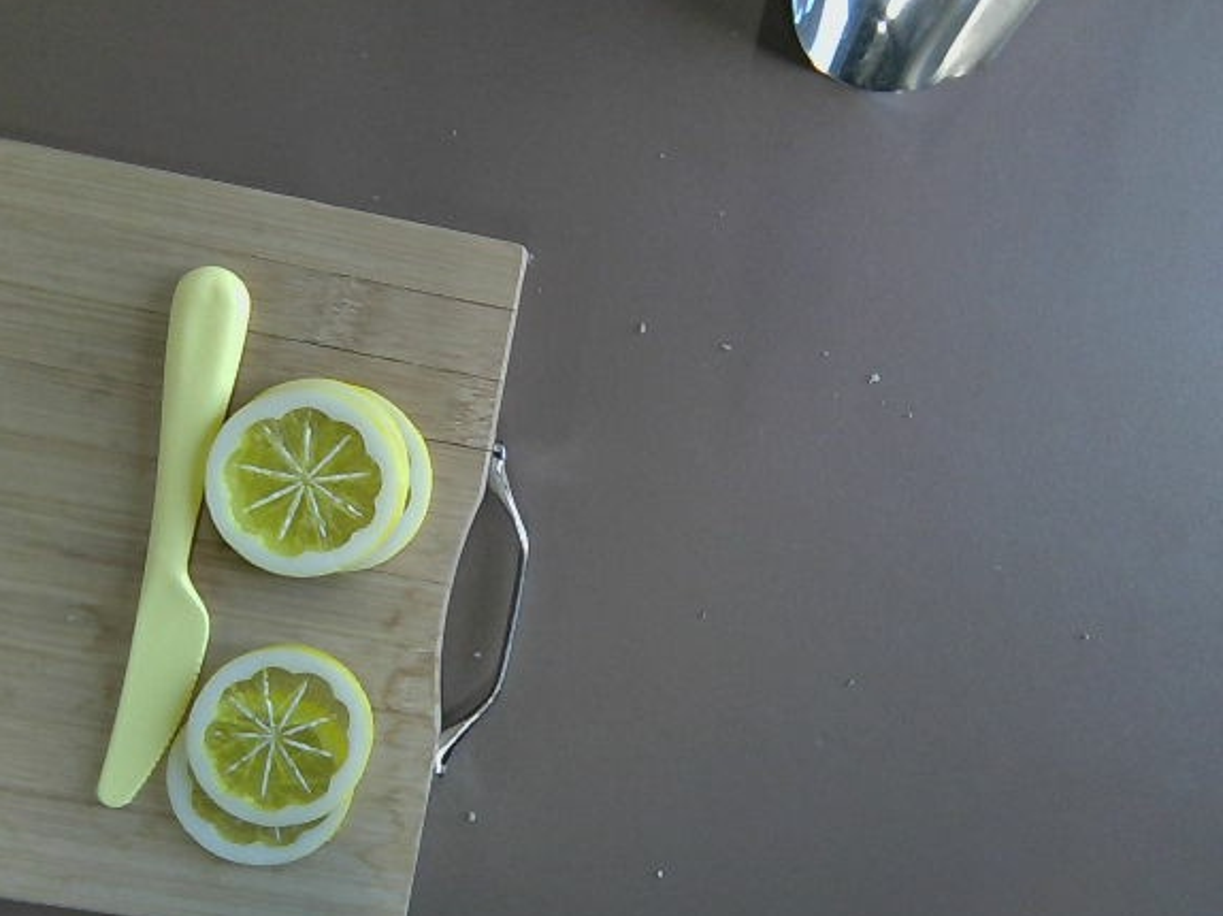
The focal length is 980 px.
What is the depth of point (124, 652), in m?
0.313
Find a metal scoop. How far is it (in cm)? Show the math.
Location: (904, 33)
Opposite edges: (795, 41), (1006, 41)
Span in pixels = 1006 - 795 = 211 px
True span: about 6.5 cm
Distance from the camera = focal length * true span / span in pixels = 980 * 6.5 / 211 = 30.2 cm
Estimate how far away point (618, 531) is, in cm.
33.6
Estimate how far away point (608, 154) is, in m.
0.320
